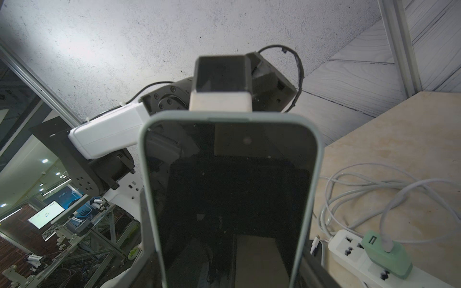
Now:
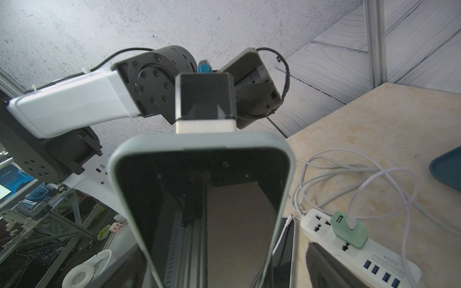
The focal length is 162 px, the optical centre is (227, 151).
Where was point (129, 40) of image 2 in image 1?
[162, 77]
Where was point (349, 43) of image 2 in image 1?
[371, 56]
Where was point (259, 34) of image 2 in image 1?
[275, 58]
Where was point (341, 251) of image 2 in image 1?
[379, 280]
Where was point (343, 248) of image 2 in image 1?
[382, 277]
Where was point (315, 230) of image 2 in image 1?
[346, 253]
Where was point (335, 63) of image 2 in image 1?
[357, 77]
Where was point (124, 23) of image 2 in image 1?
[159, 64]
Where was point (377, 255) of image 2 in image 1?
[426, 287]
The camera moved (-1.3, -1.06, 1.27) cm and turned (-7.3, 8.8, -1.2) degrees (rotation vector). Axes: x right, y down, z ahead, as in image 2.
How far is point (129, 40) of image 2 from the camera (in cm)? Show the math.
In image 1: (162, 77)
Lens distortion: small, but non-square pixels can throw off triangulation
Estimated depth ≈ 47.1 cm
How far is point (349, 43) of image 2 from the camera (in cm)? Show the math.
In image 1: (371, 56)
Lens distortion: small, but non-square pixels can throw off triangulation
Estimated depth ≈ 51.4 cm
